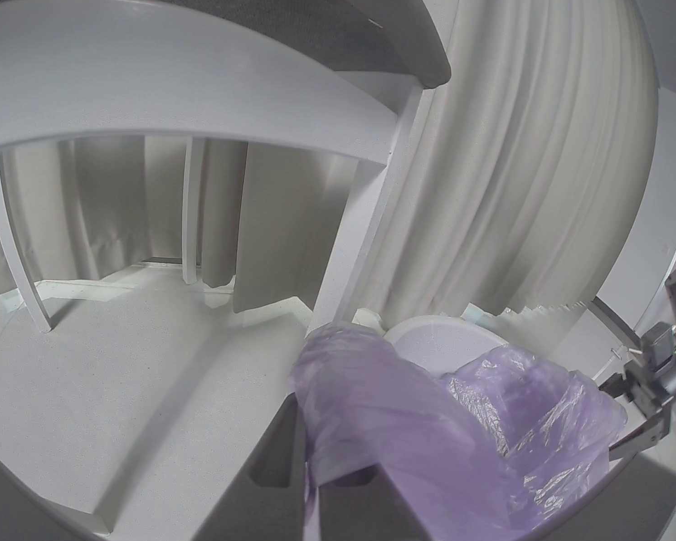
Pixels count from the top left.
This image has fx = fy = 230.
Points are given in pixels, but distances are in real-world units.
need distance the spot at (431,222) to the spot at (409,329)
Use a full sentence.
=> Going straight from the spot at (431,222) to the spot at (409,329) covers 281 mm.
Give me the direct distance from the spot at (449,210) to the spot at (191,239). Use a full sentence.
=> The 3D distance between the spot at (449,210) and the spot at (191,239) comes to 518 mm.
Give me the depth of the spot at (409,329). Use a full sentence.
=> The distance between the lens and the spot at (409,329) is 221 mm.
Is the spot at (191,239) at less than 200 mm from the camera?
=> No.
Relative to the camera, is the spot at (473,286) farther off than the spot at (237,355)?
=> Yes.
